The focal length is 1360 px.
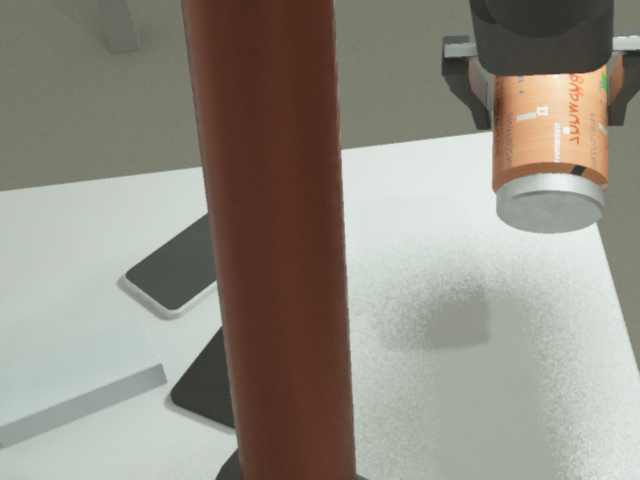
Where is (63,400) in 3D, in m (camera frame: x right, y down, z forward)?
(-0.190, 0.119, 1.005)

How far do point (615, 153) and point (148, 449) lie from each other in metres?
1.464

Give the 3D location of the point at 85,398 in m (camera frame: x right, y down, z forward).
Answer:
(-0.175, 0.118, 1.012)

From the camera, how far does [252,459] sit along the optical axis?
735 millimetres

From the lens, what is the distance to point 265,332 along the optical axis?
0.664 metres

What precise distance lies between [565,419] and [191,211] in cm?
38.2

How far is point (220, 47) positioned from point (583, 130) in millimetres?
368

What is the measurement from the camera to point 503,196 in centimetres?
87.2

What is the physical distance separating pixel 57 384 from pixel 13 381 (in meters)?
0.035

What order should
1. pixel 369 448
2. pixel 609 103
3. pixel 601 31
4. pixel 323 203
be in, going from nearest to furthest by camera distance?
pixel 323 203 → pixel 601 31 → pixel 609 103 → pixel 369 448

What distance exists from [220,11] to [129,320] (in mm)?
536

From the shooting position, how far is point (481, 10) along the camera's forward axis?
30.29 inches

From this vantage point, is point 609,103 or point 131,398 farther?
point 131,398

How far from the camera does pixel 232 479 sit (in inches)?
31.05

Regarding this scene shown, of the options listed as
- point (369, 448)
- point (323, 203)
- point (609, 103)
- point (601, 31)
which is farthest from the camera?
point (369, 448)

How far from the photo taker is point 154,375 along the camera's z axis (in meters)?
1.026

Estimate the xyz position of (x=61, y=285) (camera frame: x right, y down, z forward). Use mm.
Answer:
(-214, 38, 1126)

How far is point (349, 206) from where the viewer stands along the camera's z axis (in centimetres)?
115.3

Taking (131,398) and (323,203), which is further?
(131,398)

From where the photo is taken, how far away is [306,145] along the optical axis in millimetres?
599

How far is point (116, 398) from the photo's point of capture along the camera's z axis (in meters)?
1.025

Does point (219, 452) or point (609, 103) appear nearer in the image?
point (609, 103)

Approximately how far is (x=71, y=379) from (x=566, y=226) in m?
0.387
